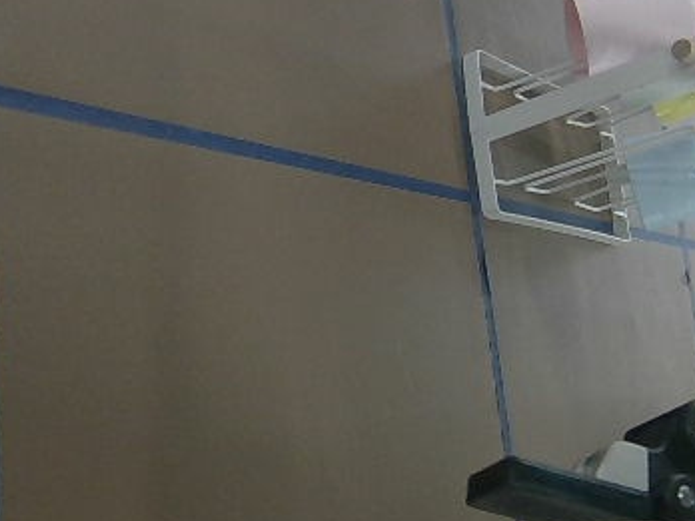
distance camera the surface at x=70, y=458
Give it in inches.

15.9 in

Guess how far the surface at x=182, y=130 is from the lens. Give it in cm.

49.6 cm

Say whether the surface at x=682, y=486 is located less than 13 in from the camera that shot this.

yes

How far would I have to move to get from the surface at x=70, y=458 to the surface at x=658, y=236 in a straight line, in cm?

71.2 cm

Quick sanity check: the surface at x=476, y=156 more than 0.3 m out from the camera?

yes

